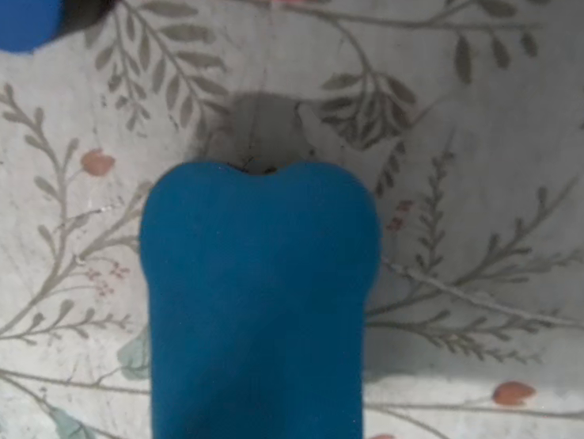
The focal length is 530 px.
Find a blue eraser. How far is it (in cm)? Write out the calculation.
Position in the image: (283, 402)
Opposite edges: (152, 398), (361, 410)
Size in the image = √((361 − 152)² + (410 − 398)²) = 209 px
Real size ≈ 3.3 cm
Depth = focal length × real size ÷ size in the image = 530 × 3.3 ÷ 209 = 8.4 cm
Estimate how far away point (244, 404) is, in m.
0.082
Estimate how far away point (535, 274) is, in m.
0.105
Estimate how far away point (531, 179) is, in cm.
9.8
